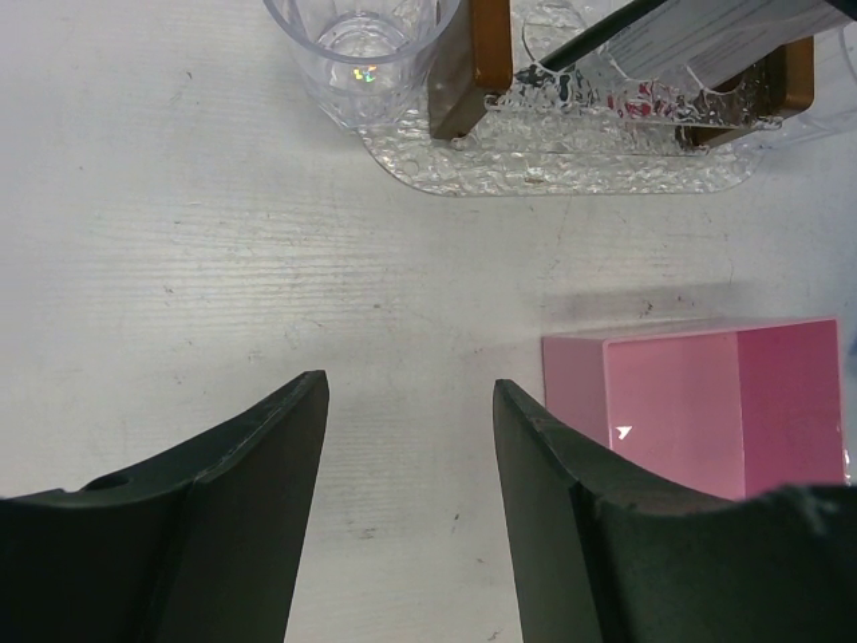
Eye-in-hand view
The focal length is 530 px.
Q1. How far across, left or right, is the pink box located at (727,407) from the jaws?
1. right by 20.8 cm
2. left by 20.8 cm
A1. 1. right by 20.8 cm

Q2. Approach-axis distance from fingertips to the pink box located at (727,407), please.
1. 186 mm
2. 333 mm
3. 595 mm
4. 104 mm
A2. 4. 104 mm

